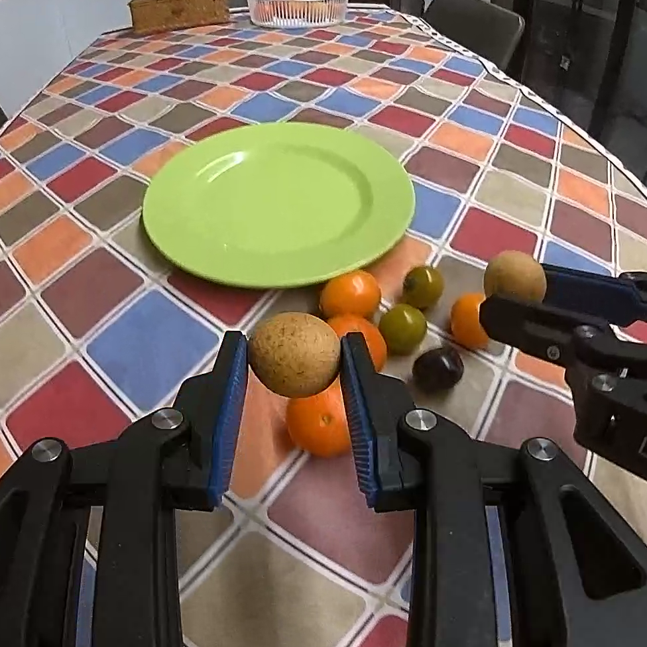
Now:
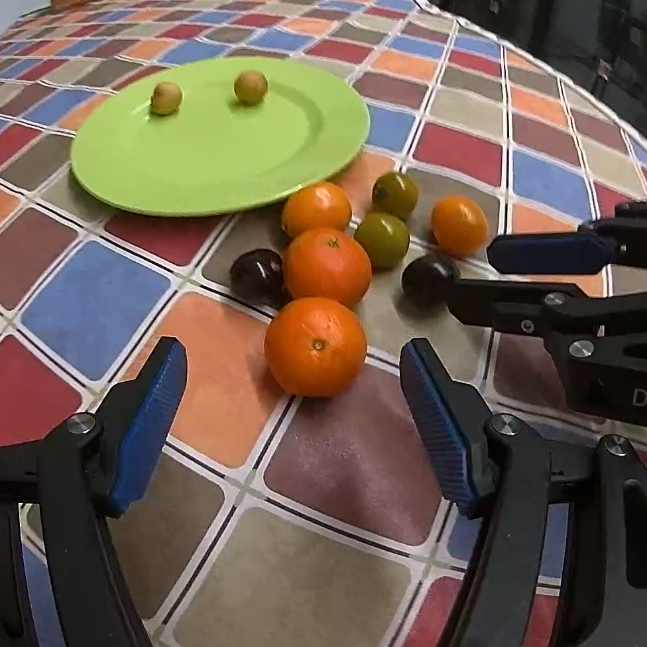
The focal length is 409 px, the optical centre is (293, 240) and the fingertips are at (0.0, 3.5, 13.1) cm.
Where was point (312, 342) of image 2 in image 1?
[321, 416]
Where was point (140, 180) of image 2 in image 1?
[202, 241]
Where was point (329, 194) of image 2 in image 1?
[363, 283]
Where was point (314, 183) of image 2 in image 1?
[353, 270]
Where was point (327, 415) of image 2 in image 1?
[326, 471]
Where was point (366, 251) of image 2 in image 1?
[385, 338]
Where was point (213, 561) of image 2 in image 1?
[212, 569]
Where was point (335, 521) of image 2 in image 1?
[315, 553]
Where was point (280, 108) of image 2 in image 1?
[335, 181]
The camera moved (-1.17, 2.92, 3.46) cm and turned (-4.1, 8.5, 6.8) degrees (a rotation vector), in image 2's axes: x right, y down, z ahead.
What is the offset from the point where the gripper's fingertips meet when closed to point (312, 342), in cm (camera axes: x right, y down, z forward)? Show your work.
Same point in image 1: (321, 416)
Lens distortion: too large to triangulate
Depth ≈ 14.4 cm
Right of the camera = (x - centre x) × depth / focal length = (312 - 293) × 14.4 / 409 = 0.7 cm
Down from the camera = (y - centre y) × depth / focal length = (342 - 240) × 14.4 / 409 = 3.6 cm
Offset = (right, down, depth) - fingertips = (0.7, 3.6, 14.4) - (0.0, 3.5, 13.1) = (0.7, 0.1, 1.3) cm
Would the fingertips close on that exact spot? maybe
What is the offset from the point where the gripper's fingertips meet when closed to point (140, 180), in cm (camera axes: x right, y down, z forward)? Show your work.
Same point in image 1: (202, 241)
Lens distortion: too large to triangulate
Depth ≈ 24.8 cm
Right of the camera ≈ -9.8 cm
Down from the camera ≈ -3.9 cm
Offset = (right, down, depth) - fingertips = (-9.8, -3.9, 24.8) - (0.0, 3.5, 13.1) = (-9.8, -7.4, 11.7) cm
Would the fingertips close on that exact spot? no
